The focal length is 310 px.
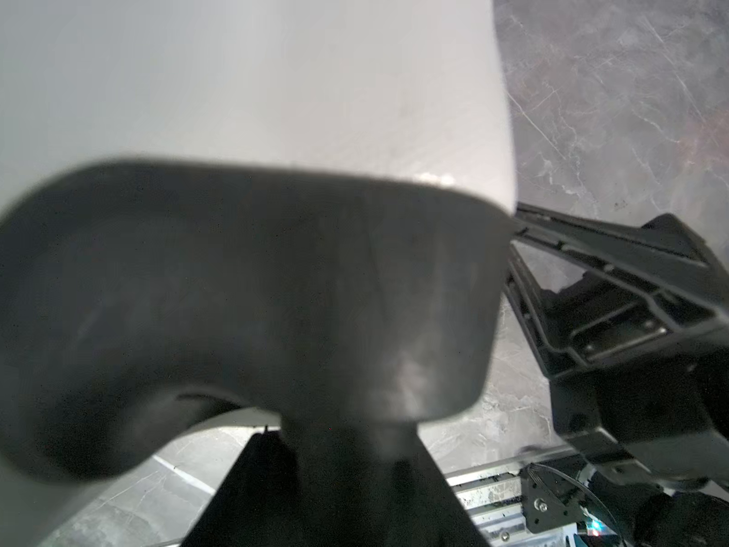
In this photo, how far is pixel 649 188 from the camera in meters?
0.427

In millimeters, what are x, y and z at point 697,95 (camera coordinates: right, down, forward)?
(434, -218, 445)

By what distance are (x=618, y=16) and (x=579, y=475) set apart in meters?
0.525

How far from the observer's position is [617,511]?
1.166ft

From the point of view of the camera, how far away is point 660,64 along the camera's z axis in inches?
16.80

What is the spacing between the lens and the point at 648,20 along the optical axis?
1.375 ft

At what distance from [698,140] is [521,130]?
270 millimetres

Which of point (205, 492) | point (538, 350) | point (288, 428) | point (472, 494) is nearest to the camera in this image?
point (288, 428)

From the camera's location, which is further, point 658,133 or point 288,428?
point 658,133

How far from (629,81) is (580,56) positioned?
7.7 cm

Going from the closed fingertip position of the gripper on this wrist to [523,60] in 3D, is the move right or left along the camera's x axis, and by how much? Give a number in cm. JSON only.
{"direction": "right", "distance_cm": 19.0}

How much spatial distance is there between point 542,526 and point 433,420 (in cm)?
44.9

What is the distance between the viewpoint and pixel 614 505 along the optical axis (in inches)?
14.16

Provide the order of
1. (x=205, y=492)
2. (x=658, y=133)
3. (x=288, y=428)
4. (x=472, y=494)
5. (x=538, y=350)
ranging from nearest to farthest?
(x=288, y=428) < (x=538, y=350) < (x=205, y=492) < (x=472, y=494) < (x=658, y=133)

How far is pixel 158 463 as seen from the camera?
0.271 m

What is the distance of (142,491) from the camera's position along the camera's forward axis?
0.267 meters

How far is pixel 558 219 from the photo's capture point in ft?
0.433

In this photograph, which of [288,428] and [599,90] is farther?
[599,90]

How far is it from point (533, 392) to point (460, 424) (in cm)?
10.0

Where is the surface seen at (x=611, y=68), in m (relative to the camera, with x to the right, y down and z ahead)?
(0.301, -0.235, 0.406)

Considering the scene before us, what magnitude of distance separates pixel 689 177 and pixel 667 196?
4.4 cm

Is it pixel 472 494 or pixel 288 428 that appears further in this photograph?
pixel 472 494

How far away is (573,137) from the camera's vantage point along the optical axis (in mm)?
393

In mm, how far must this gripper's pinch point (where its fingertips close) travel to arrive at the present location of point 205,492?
282

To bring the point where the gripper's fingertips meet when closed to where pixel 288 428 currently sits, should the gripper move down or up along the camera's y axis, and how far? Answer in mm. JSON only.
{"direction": "up", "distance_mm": 23}

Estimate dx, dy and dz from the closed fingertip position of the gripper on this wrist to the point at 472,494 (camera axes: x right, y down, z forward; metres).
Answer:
(0.133, 0.188, 0.268)

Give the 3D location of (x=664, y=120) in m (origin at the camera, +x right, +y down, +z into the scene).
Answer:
(0.383, -0.184, 0.431)
